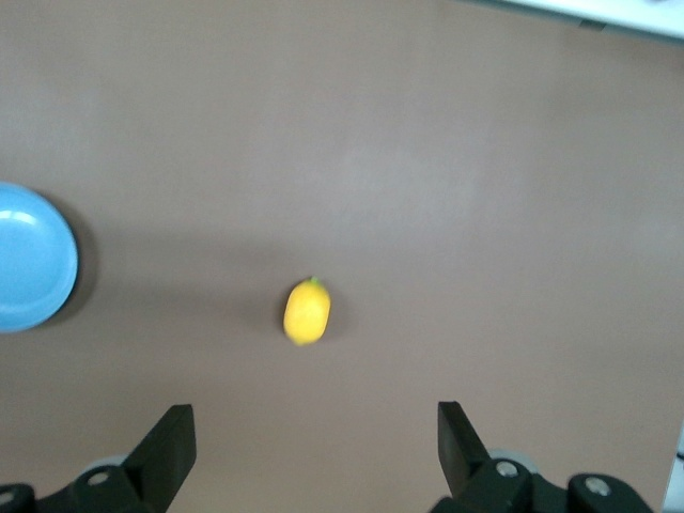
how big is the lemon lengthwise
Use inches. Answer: I'd say 3.7 inches.
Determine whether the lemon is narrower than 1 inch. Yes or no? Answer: no
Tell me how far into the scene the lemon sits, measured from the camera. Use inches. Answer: The camera is 21.5 inches from the lemon.
